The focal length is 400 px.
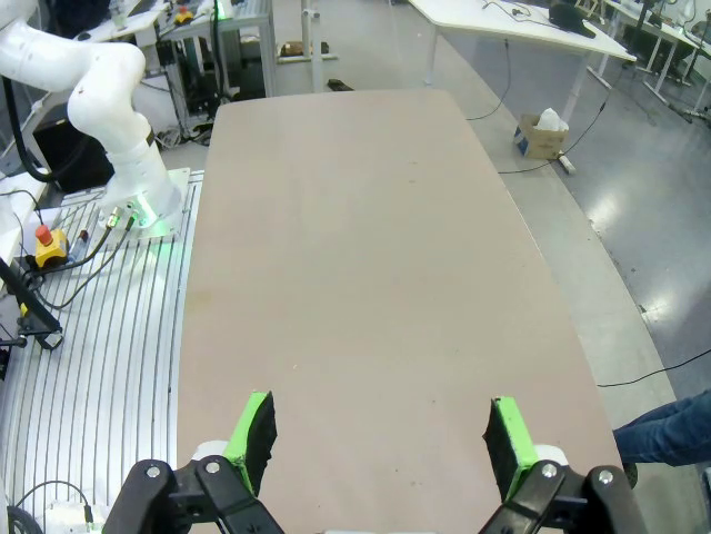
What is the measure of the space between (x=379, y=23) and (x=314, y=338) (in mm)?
4099

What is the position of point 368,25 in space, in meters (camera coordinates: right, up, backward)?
(0.132, 2.644, -3.544)

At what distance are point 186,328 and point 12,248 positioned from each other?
0.587 metres

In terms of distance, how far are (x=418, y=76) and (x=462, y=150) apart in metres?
2.409

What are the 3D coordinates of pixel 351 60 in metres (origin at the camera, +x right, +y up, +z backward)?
(-0.032, 1.826, -2.969)

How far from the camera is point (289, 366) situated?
0.535m

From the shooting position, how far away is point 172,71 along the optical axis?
1965mm

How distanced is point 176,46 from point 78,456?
219.9cm

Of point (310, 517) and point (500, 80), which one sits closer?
point (310, 517)

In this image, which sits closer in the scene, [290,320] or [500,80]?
[290,320]

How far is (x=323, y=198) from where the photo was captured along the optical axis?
724 mm

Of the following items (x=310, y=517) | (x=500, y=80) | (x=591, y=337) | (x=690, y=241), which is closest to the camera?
(x=310, y=517)

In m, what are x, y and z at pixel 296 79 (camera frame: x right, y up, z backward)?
(-0.457, 1.547, -2.781)

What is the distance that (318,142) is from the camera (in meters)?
0.824

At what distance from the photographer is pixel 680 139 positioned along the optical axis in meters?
2.708

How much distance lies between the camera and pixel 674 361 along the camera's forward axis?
4.844 feet

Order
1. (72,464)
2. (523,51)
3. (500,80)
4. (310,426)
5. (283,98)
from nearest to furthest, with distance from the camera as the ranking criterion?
(310,426), (72,464), (283,98), (500,80), (523,51)

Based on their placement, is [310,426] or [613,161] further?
[613,161]

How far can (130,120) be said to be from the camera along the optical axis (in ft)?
2.140

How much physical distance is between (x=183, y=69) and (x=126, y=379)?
83.54 inches

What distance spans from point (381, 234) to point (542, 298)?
29.1 centimetres

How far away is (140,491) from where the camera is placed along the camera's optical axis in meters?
0.074

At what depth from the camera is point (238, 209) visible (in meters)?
0.707
